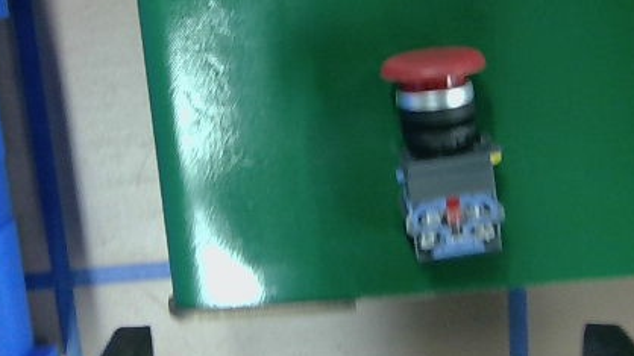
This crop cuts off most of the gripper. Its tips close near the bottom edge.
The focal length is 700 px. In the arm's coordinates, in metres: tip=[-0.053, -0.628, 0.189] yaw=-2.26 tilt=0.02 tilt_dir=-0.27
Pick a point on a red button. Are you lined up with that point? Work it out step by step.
Red button: at (434, 68)
Where the gripper would land: (355, 197)
Error right in the picture ≈ 0.030 m
Error up in the picture ≈ 0.055 m
Picture right, in the arm's axes = (cos(yaw), sin(yaw)) = (cos(-2.26), sin(-2.26)) = (-0.636, -0.772)
Picture up, in the arm's axes = (-sin(yaw), cos(yaw)) = (0.772, -0.636)
Move = error right · picture right + error up · picture up = 0.030 · (-0.636, -0.772) + 0.055 · (0.772, -0.636) = (0.023, -0.058) m
Goal = tip + move = (-0.053, -0.628) + (0.023, -0.058) = (-0.030, -0.686) m
Distance to move = √(0.023² + (-0.058)²) = 0.062 m
Lined up (within 0.02 m)? 0.062 ≥ 0.02, so no
